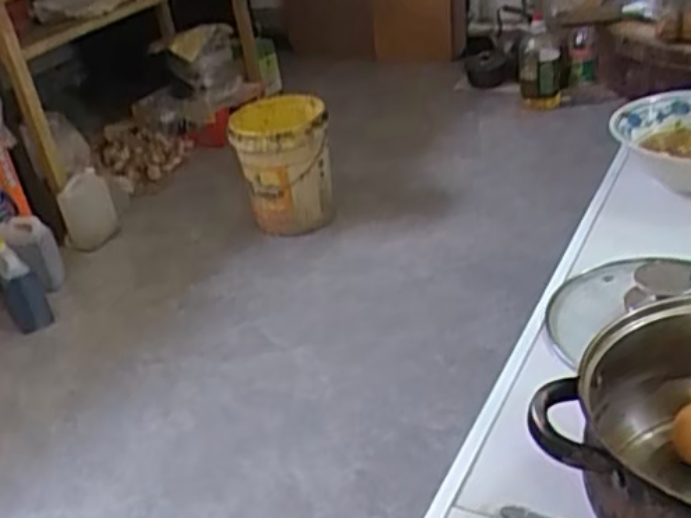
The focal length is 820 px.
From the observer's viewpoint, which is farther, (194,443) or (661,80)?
(194,443)

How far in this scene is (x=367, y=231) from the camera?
2.598 metres

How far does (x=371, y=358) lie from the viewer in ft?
6.628

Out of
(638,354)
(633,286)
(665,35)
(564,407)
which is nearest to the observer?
(564,407)

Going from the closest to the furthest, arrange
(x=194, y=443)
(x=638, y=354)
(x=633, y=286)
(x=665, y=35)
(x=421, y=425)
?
(x=638, y=354) < (x=633, y=286) < (x=665, y=35) < (x=421, y=425) < (x=194, y=443)

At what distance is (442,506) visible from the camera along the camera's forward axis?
23.02 inches

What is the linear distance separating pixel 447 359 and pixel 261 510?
1.885 feet

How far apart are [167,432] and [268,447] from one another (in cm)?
28.3

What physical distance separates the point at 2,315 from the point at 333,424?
1.192 m

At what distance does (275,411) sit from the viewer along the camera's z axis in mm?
1964

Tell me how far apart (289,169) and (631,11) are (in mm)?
1504

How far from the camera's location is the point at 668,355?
0.598 metres

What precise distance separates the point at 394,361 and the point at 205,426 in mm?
488

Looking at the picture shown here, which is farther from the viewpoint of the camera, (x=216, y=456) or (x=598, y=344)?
(x=216, y=456)

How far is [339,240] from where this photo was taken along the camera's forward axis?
254.1cm

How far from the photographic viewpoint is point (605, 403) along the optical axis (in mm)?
594

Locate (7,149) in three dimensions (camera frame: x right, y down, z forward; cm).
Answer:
(-106.1, -34.4, 262.0)

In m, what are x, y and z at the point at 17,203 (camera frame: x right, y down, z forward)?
(-1.018, -0.171, 2.587)

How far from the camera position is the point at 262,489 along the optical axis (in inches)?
67.11

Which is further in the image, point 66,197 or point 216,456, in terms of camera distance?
point 66,197

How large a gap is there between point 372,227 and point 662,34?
163.4 centimetres

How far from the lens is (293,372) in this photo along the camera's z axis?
2.018 meters

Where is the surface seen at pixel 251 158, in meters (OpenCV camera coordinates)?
(-0.292, -0.314, 2.561)
